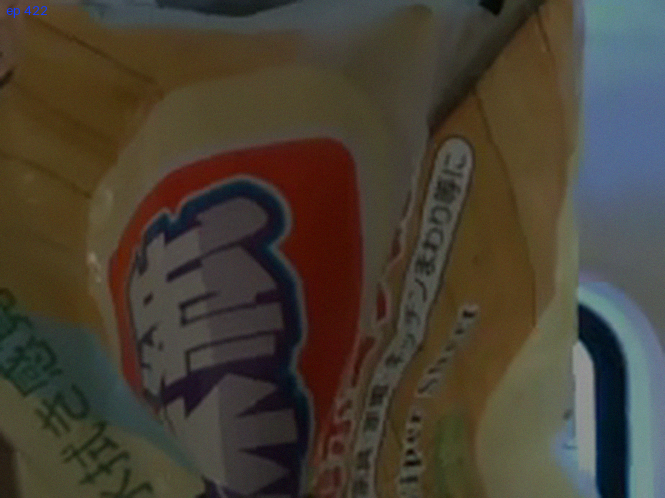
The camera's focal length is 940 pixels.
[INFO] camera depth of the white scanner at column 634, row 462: 18.1 cm
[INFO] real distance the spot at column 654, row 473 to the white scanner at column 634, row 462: 0.4 cm
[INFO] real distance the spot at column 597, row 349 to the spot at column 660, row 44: 6.2 cm
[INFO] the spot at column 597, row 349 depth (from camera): 19.1 cm
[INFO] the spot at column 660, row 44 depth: 19.2 cm
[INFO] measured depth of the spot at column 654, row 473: 18.0 cm
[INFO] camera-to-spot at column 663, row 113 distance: 20.6 cm
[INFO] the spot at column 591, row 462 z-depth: 18.3 cm
